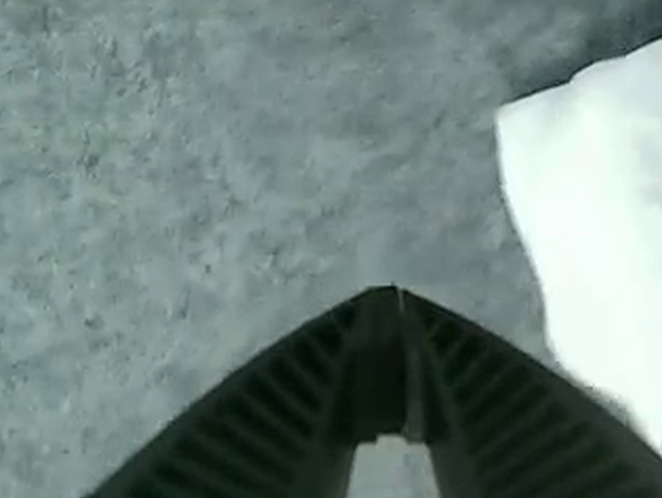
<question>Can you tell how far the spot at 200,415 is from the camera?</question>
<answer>I'd estimate 107 millimetres.</answer>
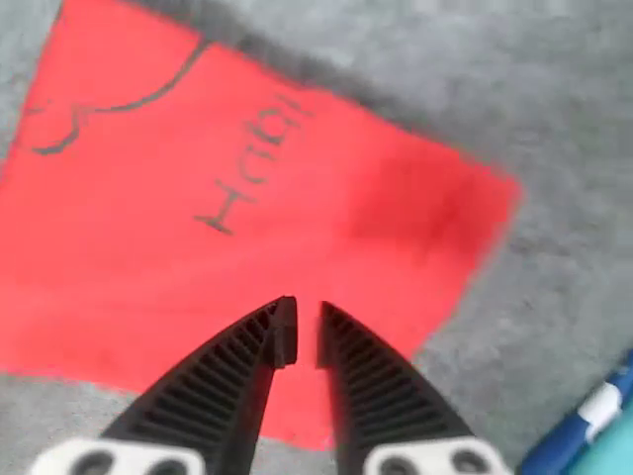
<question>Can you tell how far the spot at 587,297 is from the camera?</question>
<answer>I'd estimate 198 millimetres.</answer>
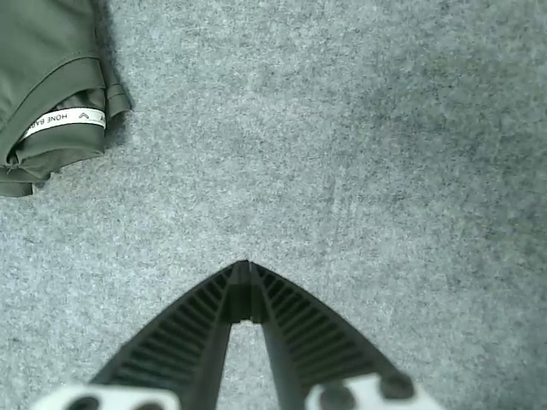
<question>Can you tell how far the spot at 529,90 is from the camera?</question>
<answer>I'd estimate 229 millimetres.</answer>
